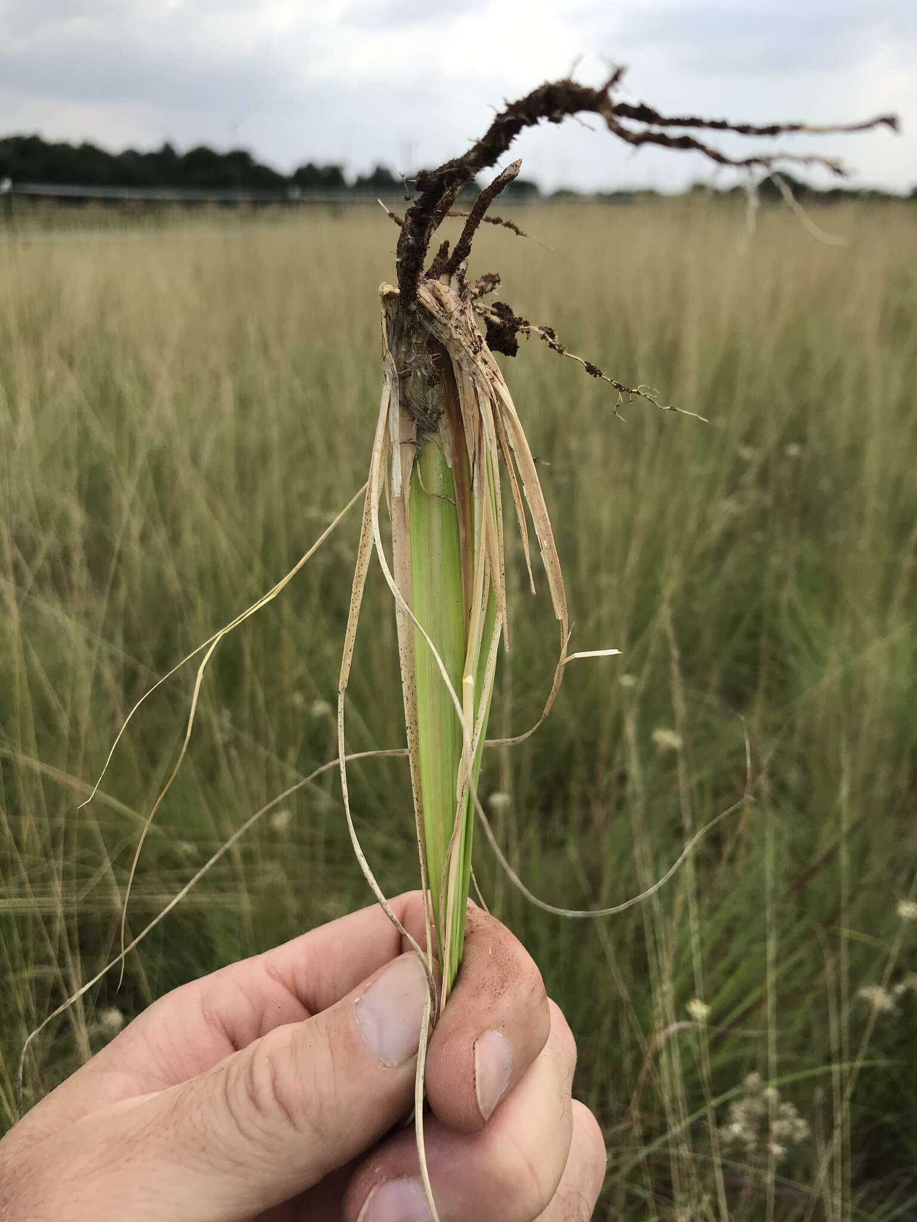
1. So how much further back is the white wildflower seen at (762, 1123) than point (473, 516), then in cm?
20.2
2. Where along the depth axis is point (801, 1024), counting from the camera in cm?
53.1
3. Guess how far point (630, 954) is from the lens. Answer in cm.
55.3
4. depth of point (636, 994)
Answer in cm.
53.7
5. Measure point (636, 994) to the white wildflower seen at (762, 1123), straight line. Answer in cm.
8.7
